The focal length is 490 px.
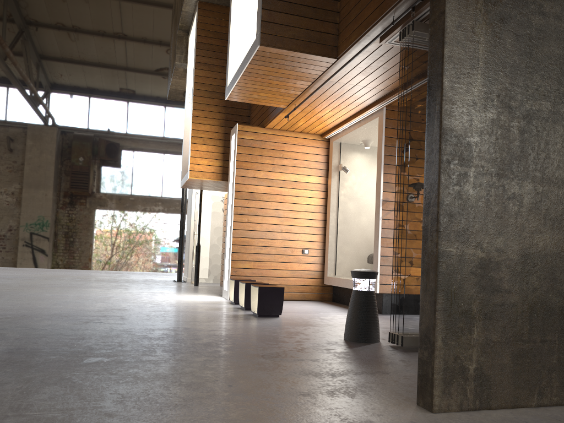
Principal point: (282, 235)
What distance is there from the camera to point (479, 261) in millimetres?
2626

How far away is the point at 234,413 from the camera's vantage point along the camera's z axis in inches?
93.2

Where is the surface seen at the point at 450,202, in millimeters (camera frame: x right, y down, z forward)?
(891, -177, 2583)

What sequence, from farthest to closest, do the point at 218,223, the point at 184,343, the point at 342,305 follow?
the point at 218,223
the point at 342,305
the point at 184,343

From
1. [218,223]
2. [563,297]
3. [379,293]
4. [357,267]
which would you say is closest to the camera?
[563,297]

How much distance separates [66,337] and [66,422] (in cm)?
221

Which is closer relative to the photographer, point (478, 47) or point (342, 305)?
point (478, 47)

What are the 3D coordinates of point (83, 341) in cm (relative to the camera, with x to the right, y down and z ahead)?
(-164, 87, 405)

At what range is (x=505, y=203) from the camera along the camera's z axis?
8.82 ft

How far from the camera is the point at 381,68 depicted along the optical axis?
5.78 m

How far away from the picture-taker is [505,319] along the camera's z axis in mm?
2665

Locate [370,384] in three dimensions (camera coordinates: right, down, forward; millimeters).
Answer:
(555, 931, 3064)

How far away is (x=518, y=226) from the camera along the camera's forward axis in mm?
2709

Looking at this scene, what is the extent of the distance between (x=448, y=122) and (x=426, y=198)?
0.41 meters

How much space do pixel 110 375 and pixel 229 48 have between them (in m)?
5.48

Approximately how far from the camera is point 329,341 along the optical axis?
458 cm

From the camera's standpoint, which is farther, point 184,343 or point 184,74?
point 184,74

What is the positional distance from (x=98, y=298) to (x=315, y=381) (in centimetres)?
546

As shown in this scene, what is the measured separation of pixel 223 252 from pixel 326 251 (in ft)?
11.9

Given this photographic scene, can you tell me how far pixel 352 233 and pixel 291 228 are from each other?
1.13 metres

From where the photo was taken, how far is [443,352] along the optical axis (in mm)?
2544

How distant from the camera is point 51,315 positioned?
217 inches

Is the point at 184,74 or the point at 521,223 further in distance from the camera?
the point at 184,74
